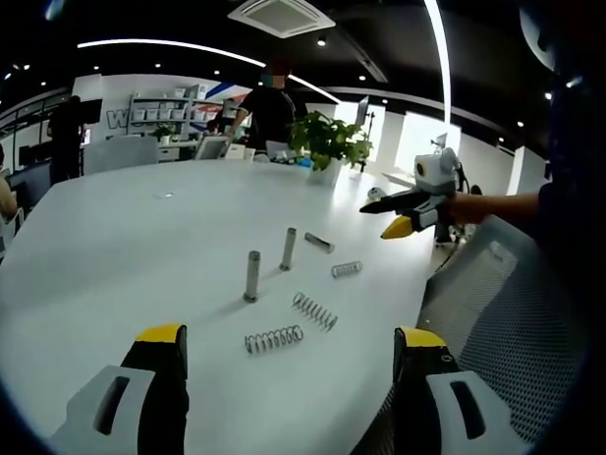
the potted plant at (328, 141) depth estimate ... 81.0 centimetres
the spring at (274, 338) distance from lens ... 17.4 centimetres
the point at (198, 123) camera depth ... 443.0 centimetres
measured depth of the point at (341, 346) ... 17.7 centimetres
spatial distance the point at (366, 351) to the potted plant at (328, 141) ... 79.9 centimetres
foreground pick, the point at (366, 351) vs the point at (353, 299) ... the point at (366, 351)
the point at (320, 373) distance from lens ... 14.6 centimetres
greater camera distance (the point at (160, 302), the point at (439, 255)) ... the point at (439, 255)
